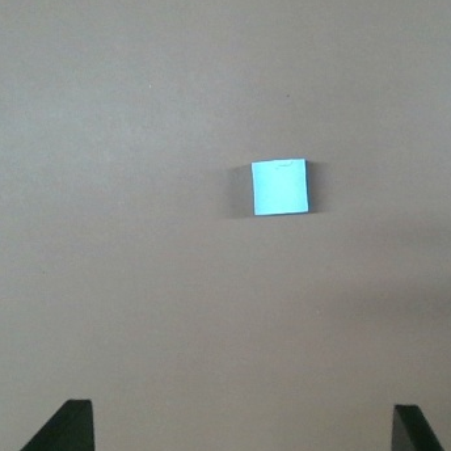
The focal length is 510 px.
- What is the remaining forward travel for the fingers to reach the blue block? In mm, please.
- Around 425 millimetres.
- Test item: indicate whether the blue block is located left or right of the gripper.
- Right.
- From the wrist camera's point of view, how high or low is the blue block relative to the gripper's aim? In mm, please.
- 98 millimetres up.
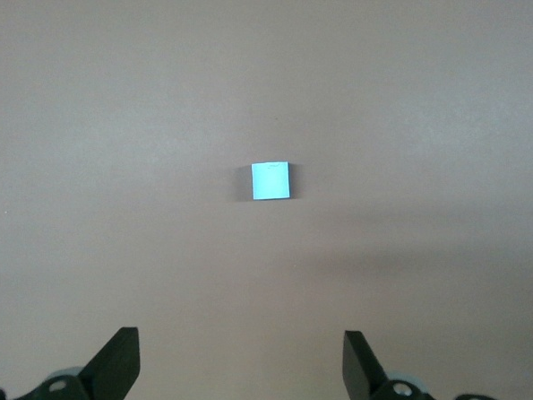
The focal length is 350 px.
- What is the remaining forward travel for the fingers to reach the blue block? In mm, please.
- Around 429 millimetres.
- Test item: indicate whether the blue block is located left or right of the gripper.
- Right.
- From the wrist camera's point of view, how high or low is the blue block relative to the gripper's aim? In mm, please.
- 98 millimetres up.
